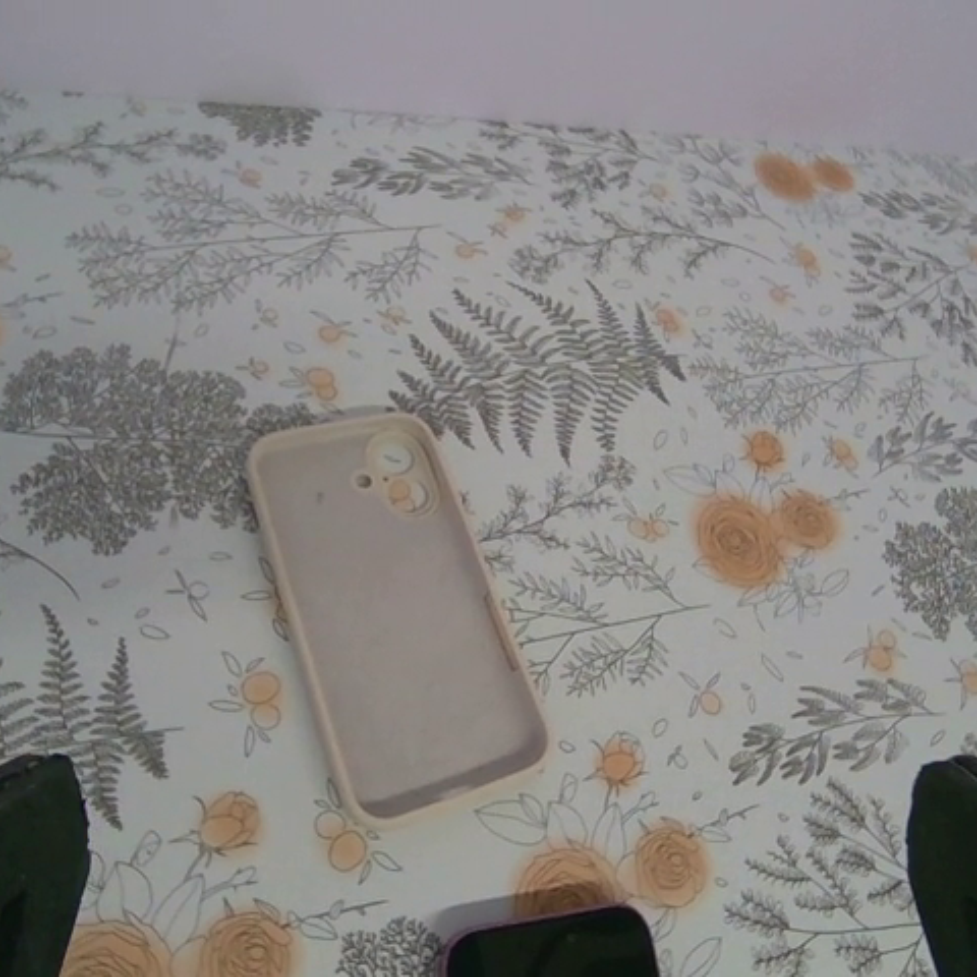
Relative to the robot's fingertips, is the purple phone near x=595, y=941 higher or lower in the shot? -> Lower.
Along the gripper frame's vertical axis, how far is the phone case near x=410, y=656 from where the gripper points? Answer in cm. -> 11.9cm down.
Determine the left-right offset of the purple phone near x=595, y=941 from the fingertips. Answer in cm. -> 3.3cm to the right.
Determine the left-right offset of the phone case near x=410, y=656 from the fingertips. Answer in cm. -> 3.0cm to the left.
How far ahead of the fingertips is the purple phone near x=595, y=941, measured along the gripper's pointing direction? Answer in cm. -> 12.2cm.
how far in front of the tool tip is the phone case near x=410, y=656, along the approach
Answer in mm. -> 191mm.
